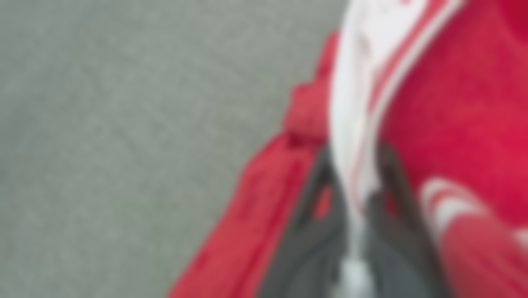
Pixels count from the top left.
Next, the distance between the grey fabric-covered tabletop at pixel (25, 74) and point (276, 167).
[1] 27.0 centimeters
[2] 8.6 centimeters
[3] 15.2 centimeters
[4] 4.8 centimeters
3
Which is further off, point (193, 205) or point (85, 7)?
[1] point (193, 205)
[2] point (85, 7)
2
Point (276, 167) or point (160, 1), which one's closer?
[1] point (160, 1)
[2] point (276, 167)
2
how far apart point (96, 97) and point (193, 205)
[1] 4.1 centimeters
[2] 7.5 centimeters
2
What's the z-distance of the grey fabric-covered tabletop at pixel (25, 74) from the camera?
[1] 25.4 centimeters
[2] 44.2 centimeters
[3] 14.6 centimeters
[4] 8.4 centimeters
1
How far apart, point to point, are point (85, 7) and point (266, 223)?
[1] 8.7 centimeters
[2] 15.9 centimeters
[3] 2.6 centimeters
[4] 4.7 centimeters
2
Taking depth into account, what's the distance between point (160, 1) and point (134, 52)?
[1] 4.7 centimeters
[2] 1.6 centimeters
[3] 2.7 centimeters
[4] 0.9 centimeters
3
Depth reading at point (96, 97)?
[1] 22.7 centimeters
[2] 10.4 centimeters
1
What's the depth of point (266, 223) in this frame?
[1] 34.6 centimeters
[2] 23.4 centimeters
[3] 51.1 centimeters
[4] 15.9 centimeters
4
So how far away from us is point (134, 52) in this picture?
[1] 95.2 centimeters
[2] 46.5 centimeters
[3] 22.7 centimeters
3
